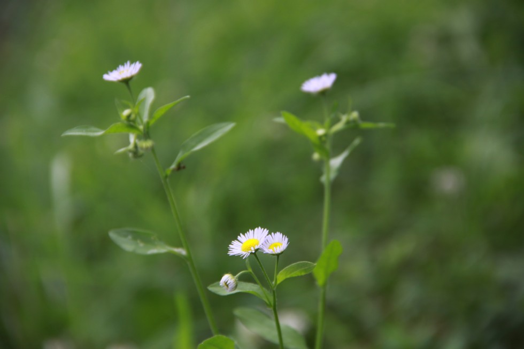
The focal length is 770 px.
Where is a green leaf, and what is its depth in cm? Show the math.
Pixel: (102, 132)
Edge pixels: (62, 133), (139, 129)
Apparent span = √((139 - 62)² + (133 - 129)²) = 77 px
Real span ≈ 3.3 cm
Distance = focal length · real span / apparent span = 770 · 3.3 / 77 = 33.0 cm
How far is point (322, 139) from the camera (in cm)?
35.6
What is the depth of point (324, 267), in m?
0.33
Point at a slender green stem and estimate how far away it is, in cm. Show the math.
Pixel: (186, 245)
Edge pixels: (152, 149), (215, 333)
Apparent span = √((215 - 152)² + (333 - 149)²) = 194 px
Real span ≈ 8.4 cm
Distance = focal length · real span / apparent span = 770 · 8.4 / 194 = 33.3 cm
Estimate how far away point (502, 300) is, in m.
0.46
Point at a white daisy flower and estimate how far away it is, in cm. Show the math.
Pixel: (248, 242)
Edge pixels: (229, 254), (267, 230)
Apparent span = √((267 - 229)² + (254 - 230)²) = 45 px
Real span ≈ 1.8 cm
Distance = focal length · real span / apparent span = 770 · 1.8 / 45 = 30.8 cm
